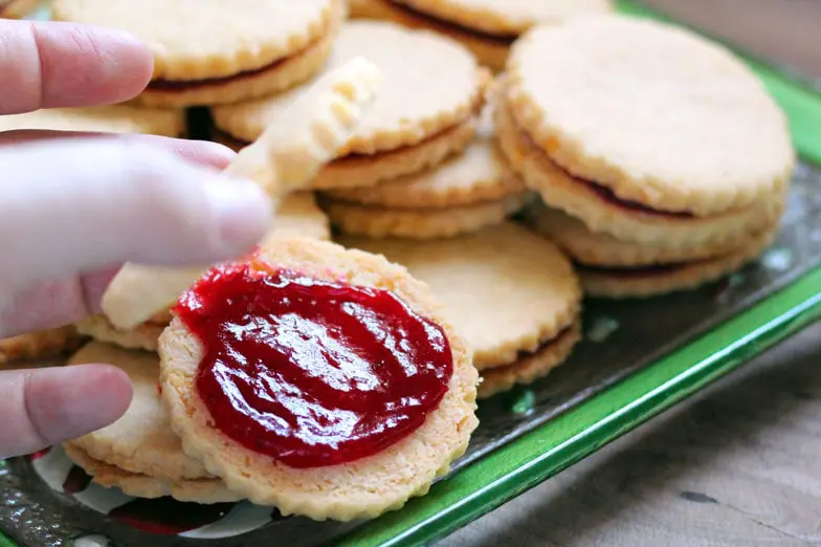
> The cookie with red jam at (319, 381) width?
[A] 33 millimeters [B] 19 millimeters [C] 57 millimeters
[C] 57 millimeters
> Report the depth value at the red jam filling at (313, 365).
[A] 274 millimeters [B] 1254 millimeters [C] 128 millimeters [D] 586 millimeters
[A] 274 millimeters
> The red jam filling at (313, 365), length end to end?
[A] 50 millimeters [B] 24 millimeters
[A] 50 millimeters
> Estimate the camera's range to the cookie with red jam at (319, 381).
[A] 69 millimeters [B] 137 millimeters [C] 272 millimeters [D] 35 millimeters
[C] 272 millimeters
